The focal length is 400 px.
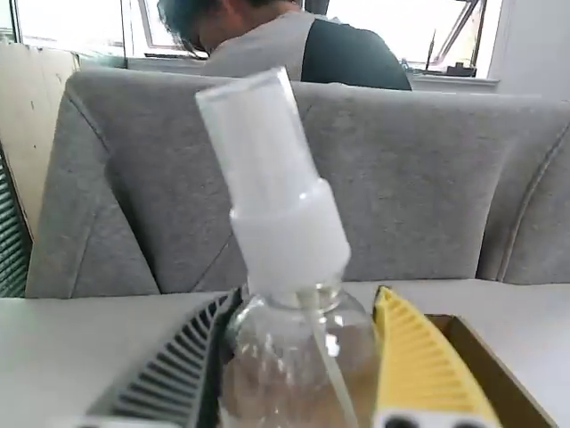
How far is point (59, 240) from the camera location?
33.5 cm

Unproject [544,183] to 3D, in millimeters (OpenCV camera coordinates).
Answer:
(235, -30, 367)

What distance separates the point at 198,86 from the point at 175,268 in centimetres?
16.2

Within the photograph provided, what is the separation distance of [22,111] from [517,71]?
2.839 m

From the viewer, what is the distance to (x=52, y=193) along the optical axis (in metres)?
0.321

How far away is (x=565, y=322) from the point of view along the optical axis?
354mm

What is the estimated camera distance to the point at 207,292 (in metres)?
0.380

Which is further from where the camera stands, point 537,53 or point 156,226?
point 537,53

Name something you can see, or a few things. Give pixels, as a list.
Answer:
- clear bottle (285, 375)

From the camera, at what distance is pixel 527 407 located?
190 mm

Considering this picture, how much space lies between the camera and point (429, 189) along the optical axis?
13.84 inches

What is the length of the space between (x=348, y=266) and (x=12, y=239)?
28.04 inches

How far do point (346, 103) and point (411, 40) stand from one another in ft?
9.037

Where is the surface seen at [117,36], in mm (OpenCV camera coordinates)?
(-723, -770, 1732)

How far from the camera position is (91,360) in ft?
0.934

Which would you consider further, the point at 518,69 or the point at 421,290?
the point at 518,69

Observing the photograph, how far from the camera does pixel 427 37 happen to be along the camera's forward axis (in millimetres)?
2719
